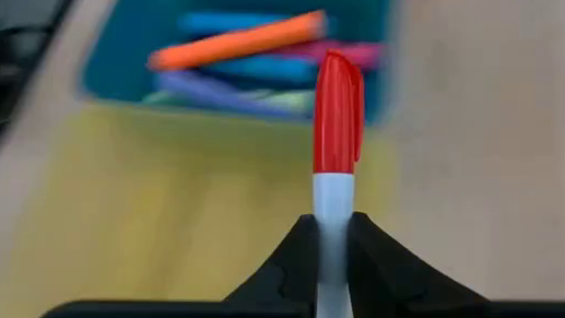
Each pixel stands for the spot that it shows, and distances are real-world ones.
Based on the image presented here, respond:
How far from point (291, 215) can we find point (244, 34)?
0.132 metres

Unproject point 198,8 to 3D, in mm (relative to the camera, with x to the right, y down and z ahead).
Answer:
(-68, -122, 290)

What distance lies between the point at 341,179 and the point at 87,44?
0.314 meters

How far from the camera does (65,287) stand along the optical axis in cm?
23.0

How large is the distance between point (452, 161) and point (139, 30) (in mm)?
239

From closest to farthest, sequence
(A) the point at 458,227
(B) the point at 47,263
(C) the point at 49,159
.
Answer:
(A) the point at 458,227, (B) the point at 47,263, (C) the point at 49,159

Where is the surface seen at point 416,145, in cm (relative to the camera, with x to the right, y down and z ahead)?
(9.1, -0.9, 23.5)

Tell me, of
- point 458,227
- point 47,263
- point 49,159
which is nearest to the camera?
point 458,227

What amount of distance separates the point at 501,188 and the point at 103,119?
0.291 m

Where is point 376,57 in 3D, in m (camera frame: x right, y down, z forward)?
(0.067, -0.072, 0.249)

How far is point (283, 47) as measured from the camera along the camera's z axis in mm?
258

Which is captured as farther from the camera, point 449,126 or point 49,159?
point 49,159

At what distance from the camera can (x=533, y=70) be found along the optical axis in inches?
9.53

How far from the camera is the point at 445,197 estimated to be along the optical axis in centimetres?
21.8

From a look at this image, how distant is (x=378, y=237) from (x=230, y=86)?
207 millimetres

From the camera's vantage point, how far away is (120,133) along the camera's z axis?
0.275 metres

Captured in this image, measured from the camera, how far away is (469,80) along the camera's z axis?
0.248 metres

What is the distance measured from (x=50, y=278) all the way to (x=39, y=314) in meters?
0.023

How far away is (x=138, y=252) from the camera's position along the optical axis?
9.27 inches

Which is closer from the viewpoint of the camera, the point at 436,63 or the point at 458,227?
the point at 458,227

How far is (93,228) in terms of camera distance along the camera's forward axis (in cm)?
24.6

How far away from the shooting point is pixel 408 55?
0.264 metres
